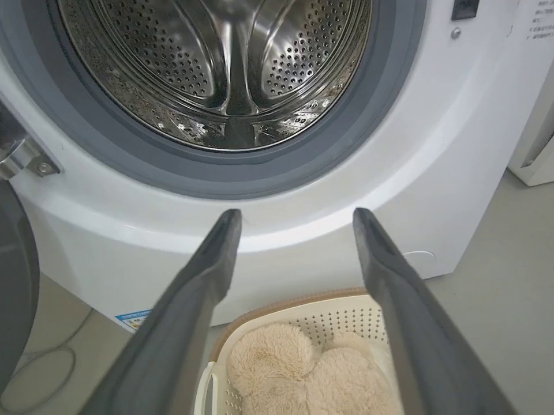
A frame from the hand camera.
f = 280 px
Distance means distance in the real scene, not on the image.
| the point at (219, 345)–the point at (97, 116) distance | 31 cm |
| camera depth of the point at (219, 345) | 39 cm |
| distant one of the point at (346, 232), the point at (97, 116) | The point at (346, 232) |
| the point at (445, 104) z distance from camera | 28 cm |
